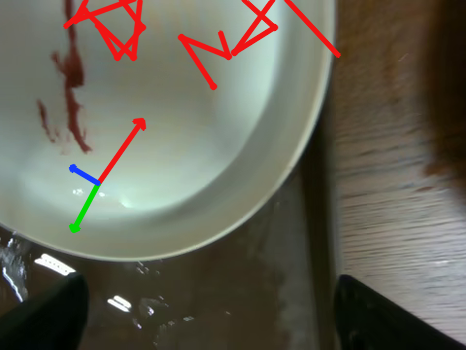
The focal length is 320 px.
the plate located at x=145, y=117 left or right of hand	Left
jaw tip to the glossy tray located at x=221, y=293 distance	0.08 m
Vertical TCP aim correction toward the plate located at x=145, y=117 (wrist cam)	Up
